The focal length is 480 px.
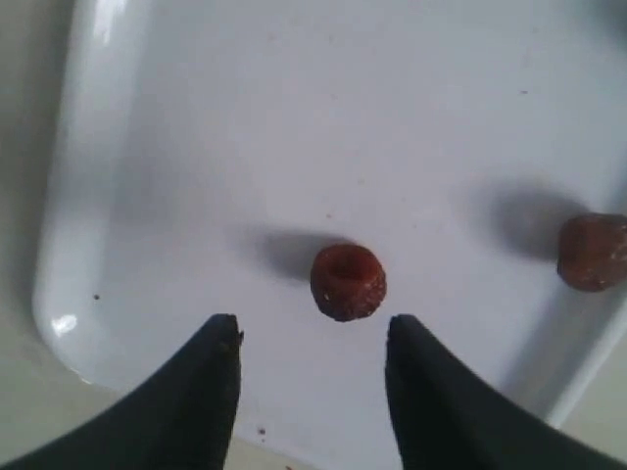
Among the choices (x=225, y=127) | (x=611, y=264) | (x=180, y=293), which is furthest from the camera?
(x=180, y=293)

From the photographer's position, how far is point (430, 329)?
17.1 cm

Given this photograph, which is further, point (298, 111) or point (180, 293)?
point (180, 293)

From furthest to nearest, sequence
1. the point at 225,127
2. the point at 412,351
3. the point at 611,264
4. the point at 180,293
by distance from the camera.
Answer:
the point at 180,293 → the point at 225,127 → the point at 611,264 → the point at 412,351

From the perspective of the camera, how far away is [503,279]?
6.34 inches

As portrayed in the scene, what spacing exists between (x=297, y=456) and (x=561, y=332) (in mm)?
113

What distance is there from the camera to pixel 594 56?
0.445 feet

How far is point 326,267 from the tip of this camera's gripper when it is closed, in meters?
0.04

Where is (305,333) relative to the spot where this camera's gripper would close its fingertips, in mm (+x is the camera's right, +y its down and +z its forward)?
(-2, 11, 58)

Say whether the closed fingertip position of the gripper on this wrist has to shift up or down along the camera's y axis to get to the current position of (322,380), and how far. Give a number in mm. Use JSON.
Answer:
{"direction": "down", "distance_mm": 31}

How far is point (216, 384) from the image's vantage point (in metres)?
0.10

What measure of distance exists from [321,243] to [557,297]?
8.0 cm

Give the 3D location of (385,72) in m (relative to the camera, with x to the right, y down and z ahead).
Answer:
(0.022, -0.043, 0.145)

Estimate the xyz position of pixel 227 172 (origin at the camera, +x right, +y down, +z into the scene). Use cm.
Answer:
(-2.8, -1.5, 16.2)

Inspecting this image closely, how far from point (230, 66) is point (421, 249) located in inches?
3.36

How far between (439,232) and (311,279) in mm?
45

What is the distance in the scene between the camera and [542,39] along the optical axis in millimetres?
136

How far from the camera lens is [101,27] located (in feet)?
0.48

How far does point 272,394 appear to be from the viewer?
19.0 centimetres

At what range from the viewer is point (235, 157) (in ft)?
0.52

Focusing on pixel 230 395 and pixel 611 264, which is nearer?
pixel 230 395

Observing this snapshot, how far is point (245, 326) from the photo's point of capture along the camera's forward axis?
0.594 ft

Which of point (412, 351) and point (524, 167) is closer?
point (412, 351)

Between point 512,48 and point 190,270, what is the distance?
0.13 meters

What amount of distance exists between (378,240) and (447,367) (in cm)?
7.5

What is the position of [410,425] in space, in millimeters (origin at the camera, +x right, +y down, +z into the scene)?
(20, 42, 98)

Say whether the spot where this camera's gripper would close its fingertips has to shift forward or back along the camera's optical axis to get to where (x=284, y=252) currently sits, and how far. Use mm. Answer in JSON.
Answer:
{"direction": "forward", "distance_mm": 49}
